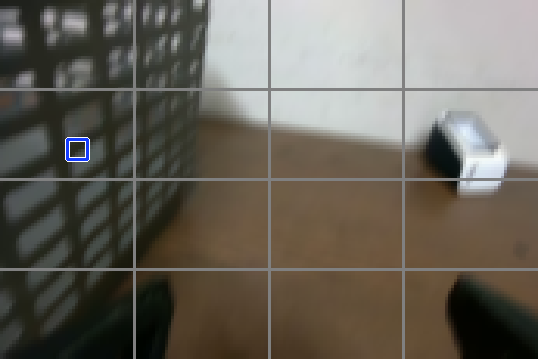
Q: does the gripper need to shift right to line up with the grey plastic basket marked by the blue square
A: No.
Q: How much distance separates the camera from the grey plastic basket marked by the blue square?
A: Approx. 164 mm.
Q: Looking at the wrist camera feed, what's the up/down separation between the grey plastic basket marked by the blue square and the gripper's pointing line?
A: 14 mm up.
